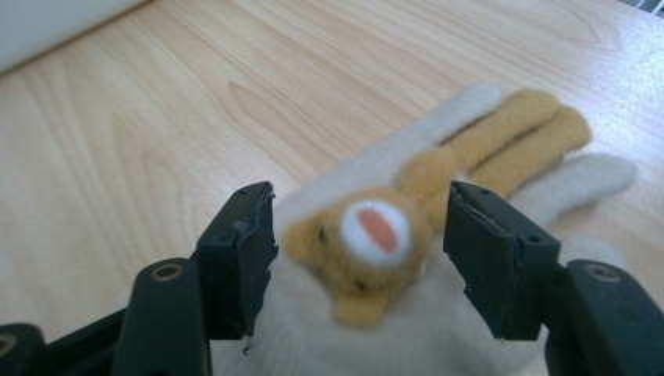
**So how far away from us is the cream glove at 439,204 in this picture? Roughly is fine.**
Around 119 mm

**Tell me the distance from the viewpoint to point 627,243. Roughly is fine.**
Around 132 mm

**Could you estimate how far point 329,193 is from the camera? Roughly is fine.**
Around 143 mm

